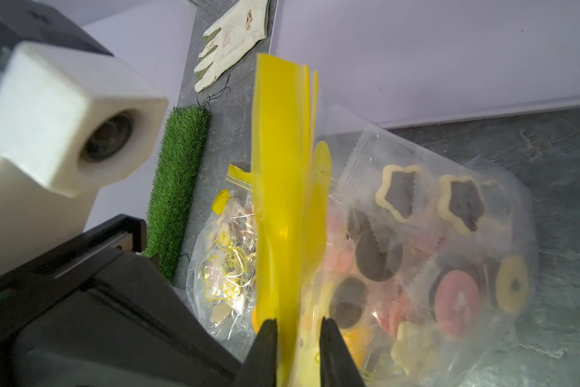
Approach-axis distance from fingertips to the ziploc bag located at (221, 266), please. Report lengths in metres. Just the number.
0.205
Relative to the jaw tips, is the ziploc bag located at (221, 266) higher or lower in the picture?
higher
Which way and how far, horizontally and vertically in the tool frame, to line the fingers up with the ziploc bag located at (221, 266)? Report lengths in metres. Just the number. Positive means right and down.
[-0.099, 0.158]
